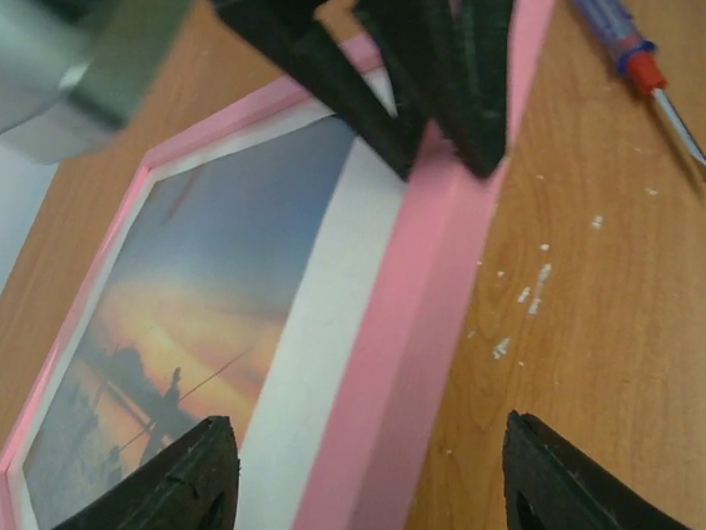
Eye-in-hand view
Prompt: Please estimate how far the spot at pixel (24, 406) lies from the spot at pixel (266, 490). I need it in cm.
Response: 40.6 cm

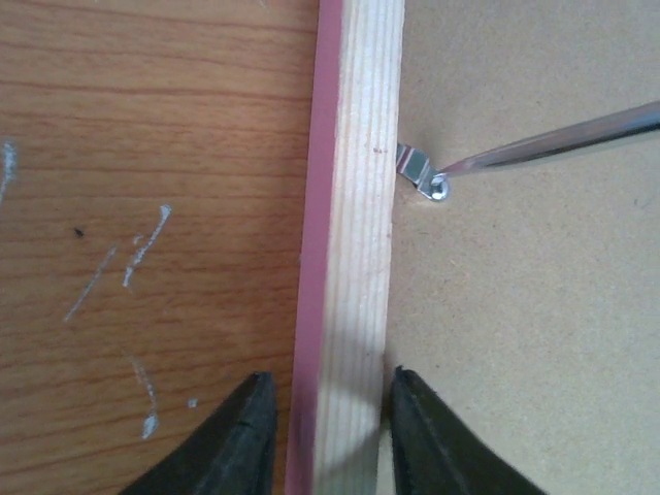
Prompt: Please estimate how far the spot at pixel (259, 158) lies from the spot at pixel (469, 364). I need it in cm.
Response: 8.1 cm

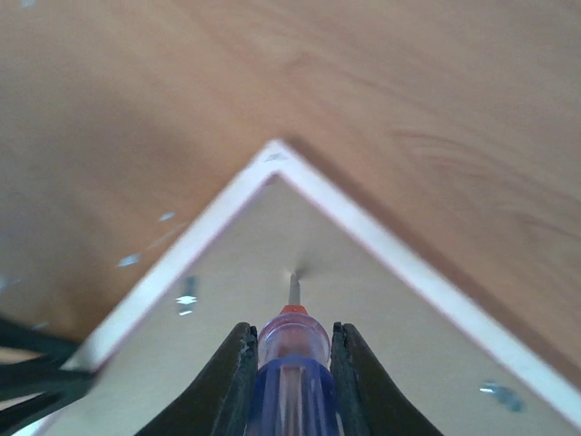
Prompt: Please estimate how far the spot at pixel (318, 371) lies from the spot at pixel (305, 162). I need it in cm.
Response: 17.4 cm

